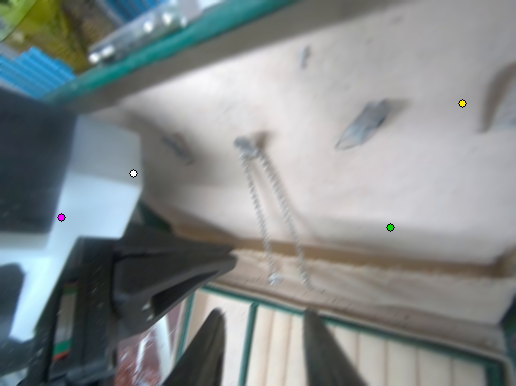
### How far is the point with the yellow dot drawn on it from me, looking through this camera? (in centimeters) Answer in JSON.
{"estimate_cm": 5.9}

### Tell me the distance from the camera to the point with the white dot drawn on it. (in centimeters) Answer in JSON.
{"estimate_cm": 7.7}

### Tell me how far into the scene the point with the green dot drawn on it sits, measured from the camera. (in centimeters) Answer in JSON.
{"estimate_cm": 10.3}

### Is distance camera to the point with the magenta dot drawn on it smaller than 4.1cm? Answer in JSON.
{"estimate": false}

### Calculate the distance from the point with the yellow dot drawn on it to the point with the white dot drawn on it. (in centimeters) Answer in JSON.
{"estimate_cm": 10.3}

